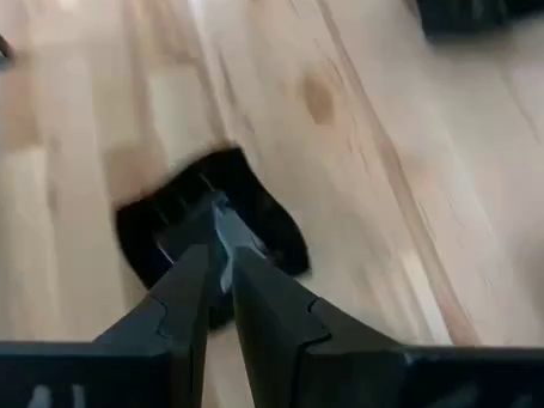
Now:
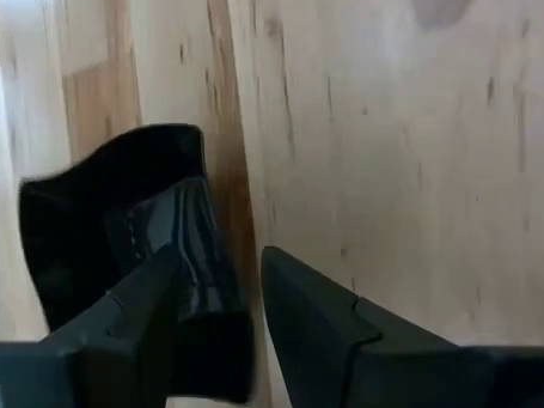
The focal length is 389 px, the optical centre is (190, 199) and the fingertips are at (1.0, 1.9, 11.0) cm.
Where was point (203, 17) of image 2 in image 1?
[204, 115]
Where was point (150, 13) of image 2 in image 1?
[168, 115]
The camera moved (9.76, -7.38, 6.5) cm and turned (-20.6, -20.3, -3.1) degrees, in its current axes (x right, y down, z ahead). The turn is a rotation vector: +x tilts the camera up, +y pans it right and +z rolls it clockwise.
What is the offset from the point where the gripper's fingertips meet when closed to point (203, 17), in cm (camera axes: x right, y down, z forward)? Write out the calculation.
Same point in image 1: (204, 115)
Lens distortion: small
Corrected for the turn = (204, 115) rotated by (20.6, 20.3, 3.1) degrees = (378, -64)
Shift in x = 378 − 203 = 175 px
Pixels from centre = 378 − 190 = 188 px
Depth = (focal length × move right − pixels from centre × move ahead) ÷ shift = (389 × 9.76 − 188 × 6.5) ÷ 175 = (3796.64 − 1222) ÷ 175 = 2574.64 ÷ 175 = 14.7 cm
Right of the camera = (x − centre x) × depth ÷ focal length = (203 − 190) × 14.7 ÷ 389 = 0.5 cm
Down from the camera = (y − centre y) × depth ÷ focal length = (17 − 199) × 14.7 ÷ 389 = -6.9 cm
Offset = (right, down, depth) − fingertips = (0.5, -6.9, 14.7) − (1.0, 1.9, 11.0) = (-0.5, -8.8, 3.7) cm
Would the fingertips close on that exact spot? no
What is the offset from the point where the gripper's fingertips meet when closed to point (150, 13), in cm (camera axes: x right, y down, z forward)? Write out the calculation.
Same point in image 1: (168, 115)
Lens distortion: small
Corrected for the turn = (168, 115) rotated by (20.6, 20.3, 3.1) degrees = (330, -60)
Shift in x = 330 − 150 = 180 px
Pixels from centre = 330 − 190 = 140 px
Depth = (focal length × move right − pixels from centre × move ahead) ÷ shift = (389 × 9.76 − 140 × 6.5) ÷ 180 = (3796.64 − 910) ÷ 180 = 2886.64 ÷ 180 = 16.0 cm
Right of the camera = (x − centre x) × depth ÷ focal length = (150 − 190) × 16.0 ÷ 389 = -1.6 cm
Down from the camera = (y − centre y) × depth ÷ focal length = (13 − 199) × 16.0 ÷ 389 = -7.7 cm
Offset = (right, down, depth) − fingertips = (-1.6, -7.7, 16.0) − (1.0, 1.9, 11.0) = (-2.6, -9.6, 5.0) cm
Would the fingertips close on that exact spot? no
